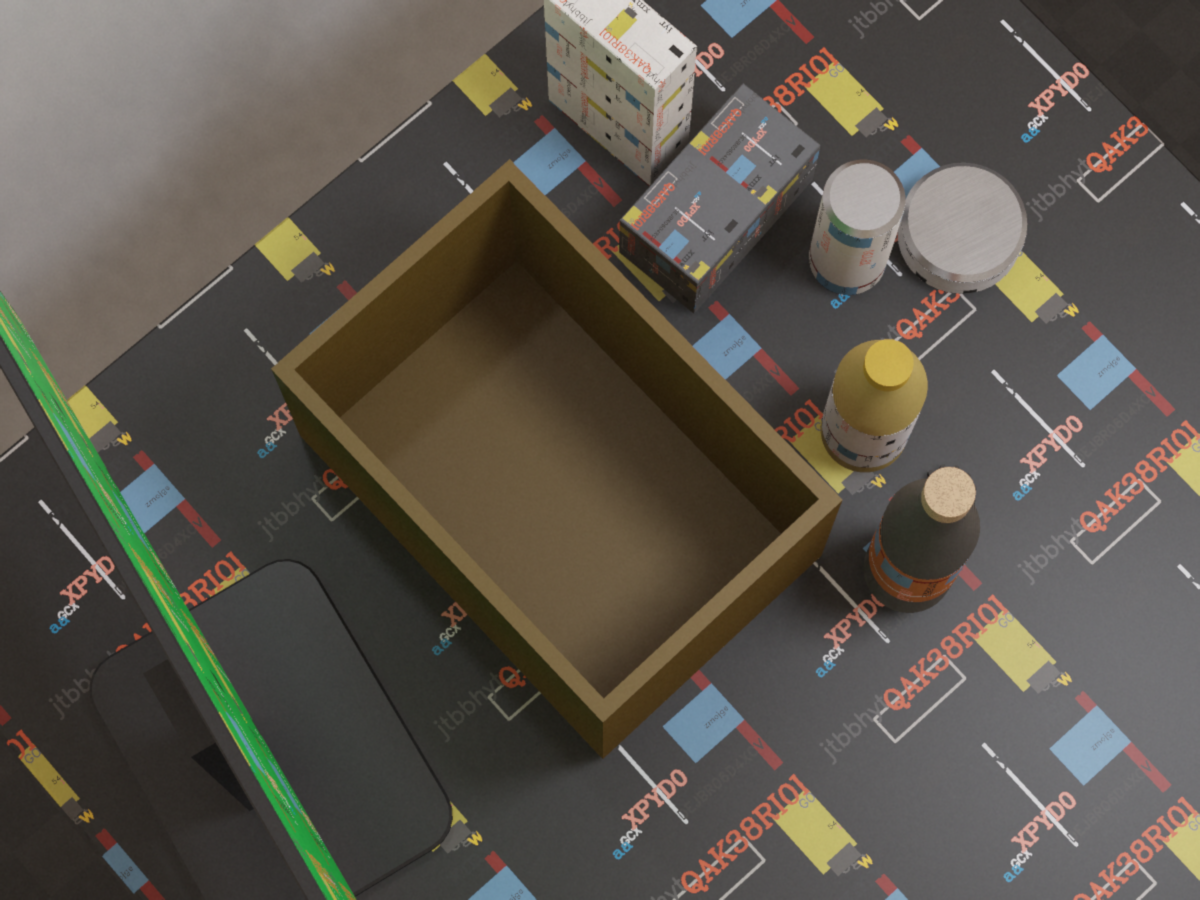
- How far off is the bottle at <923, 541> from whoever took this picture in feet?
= 5.6
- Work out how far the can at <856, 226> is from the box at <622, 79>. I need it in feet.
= 0.6
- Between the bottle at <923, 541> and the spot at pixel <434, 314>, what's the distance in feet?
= 1.2
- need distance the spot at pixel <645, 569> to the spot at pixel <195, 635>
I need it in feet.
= 1.2
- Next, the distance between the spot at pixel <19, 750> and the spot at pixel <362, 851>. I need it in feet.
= 0.8
